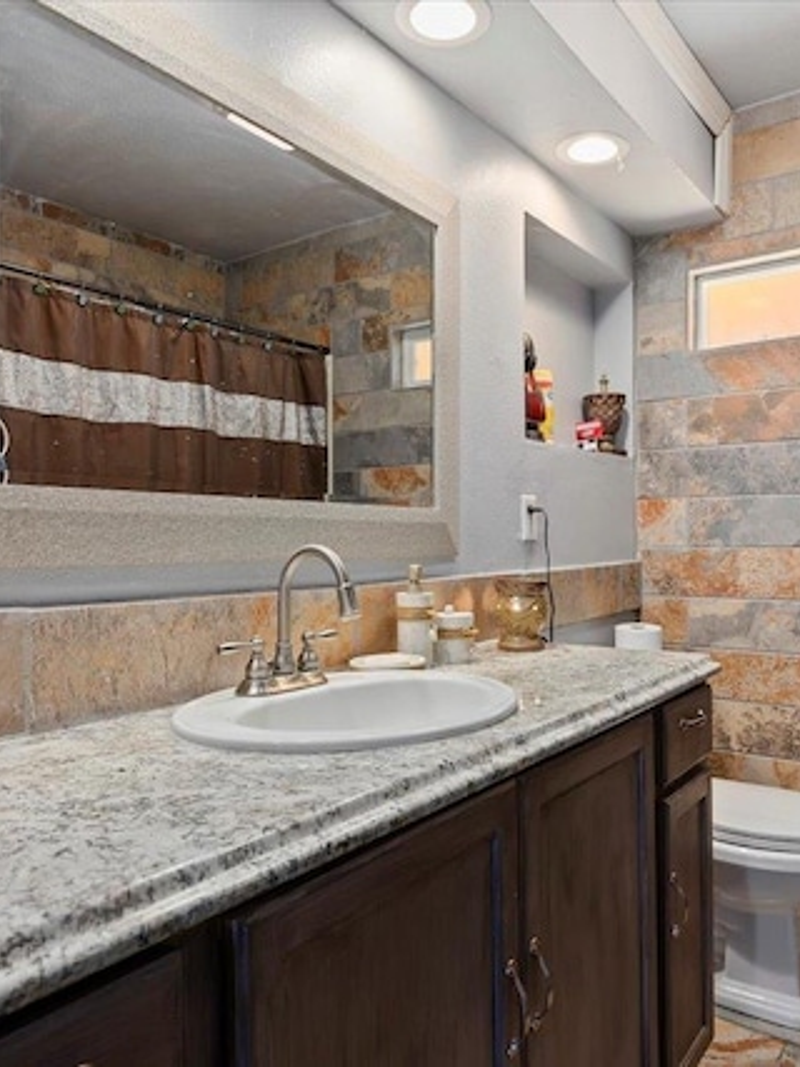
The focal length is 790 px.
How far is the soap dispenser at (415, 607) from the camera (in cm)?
162.6
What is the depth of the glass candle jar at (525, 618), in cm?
185.6
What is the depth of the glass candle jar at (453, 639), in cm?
165.2
